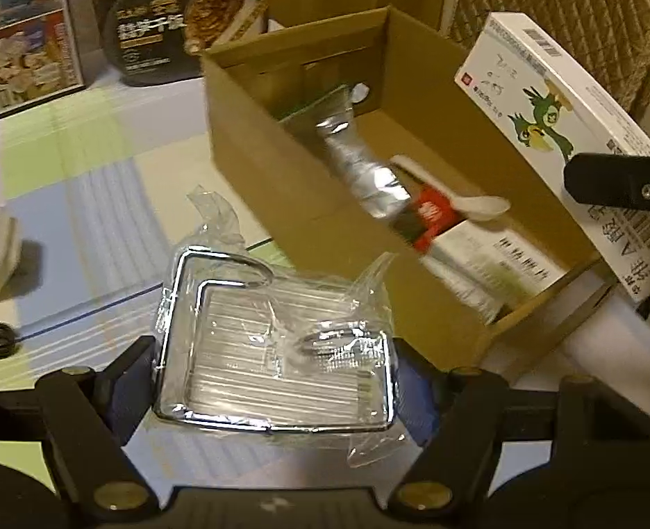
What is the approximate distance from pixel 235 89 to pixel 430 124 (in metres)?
0.229

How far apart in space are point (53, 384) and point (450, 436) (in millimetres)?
73

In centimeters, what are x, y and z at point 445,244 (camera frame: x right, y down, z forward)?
(9.4, -1.5, 39.8)

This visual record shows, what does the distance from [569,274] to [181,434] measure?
0.827ft

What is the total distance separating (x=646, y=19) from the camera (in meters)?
0.587

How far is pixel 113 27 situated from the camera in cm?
52.3

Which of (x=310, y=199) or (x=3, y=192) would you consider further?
(x=3, y=192)

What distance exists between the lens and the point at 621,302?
0.404 meters

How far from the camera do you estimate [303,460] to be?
30.9 centimetres

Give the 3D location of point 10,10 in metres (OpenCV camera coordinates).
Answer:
(-0.346, -0.278, 0.445)

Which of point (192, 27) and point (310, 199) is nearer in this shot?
point (310, 199)

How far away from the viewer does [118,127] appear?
0.525 meters

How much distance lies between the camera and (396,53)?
0.498 metres

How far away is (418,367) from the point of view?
12.5cm

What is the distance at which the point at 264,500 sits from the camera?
62 millimetres

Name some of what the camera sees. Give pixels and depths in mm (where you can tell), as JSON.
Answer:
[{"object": "cardboard box", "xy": [284, 176], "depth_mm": 350}, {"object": "silver foil pouch", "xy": [364, 169], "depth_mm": 364}, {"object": "clear plastic bag", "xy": [277, 370]}, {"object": "white plastic spoon", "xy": [485, 206], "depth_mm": 414}]

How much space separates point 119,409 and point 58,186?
1.416 feet
